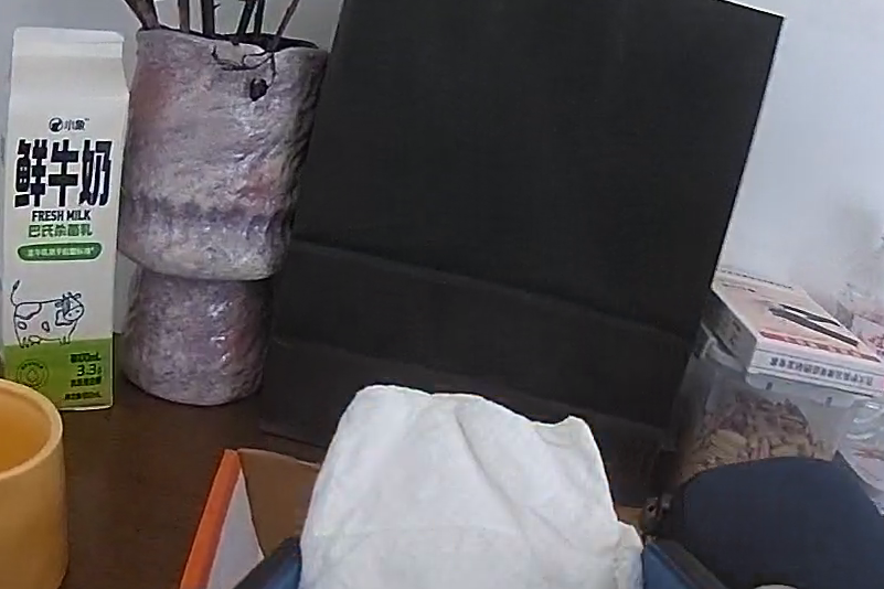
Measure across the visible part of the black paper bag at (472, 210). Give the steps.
Actual span ~ 25.4 cm
Endpoints: (302, 168), (713, 270)
Span in the image = sqrt((713 - 302)**2 + (270 - 168)**2) = 423 px
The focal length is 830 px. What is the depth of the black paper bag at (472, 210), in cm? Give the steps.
Depth = focal length * actual span / span in the image = 830 * 25.4 / 423 = 49.8 cm
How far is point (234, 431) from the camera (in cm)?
51.8
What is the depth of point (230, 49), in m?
0.439
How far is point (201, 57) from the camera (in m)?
0.438
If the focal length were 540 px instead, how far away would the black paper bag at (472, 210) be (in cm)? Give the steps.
Depth = focal length * actual span / span in the image = 540 * 25.4 / 423 = 32.4 cm
